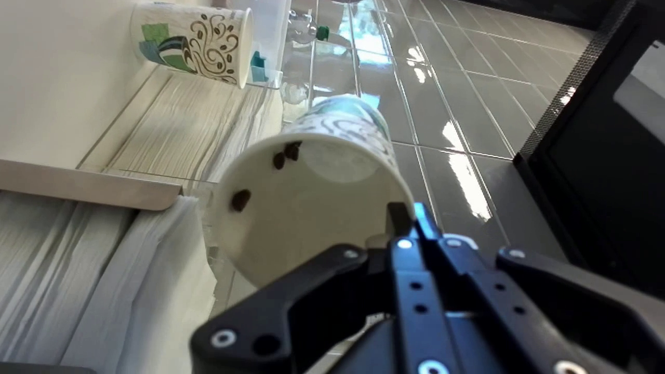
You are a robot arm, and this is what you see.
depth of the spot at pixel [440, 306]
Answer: 0.090 m
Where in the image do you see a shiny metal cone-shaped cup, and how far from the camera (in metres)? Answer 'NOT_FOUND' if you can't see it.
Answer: NOT_FOUND
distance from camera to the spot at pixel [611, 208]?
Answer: 0.547 m
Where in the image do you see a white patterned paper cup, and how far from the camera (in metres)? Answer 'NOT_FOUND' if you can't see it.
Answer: [311, 223], 0.214 m
